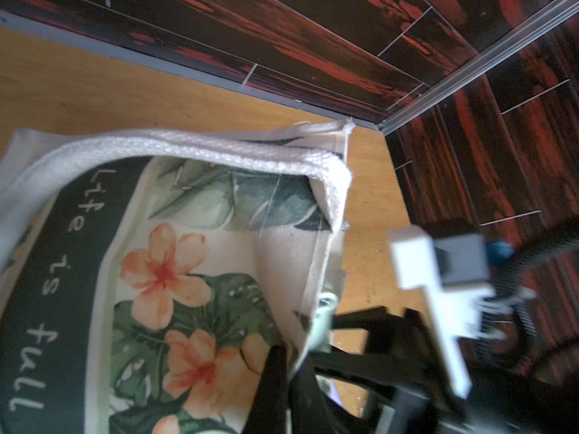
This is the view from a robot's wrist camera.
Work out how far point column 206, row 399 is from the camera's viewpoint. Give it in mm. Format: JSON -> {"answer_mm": 100}
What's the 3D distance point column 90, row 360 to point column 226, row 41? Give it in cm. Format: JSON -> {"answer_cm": 43.8}
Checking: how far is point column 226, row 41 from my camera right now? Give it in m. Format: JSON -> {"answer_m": 0.395}
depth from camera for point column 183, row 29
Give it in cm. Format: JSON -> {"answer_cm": 36.0}
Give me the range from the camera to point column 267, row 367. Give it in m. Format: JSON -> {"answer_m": 0.080}
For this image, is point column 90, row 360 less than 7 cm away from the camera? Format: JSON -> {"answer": false}
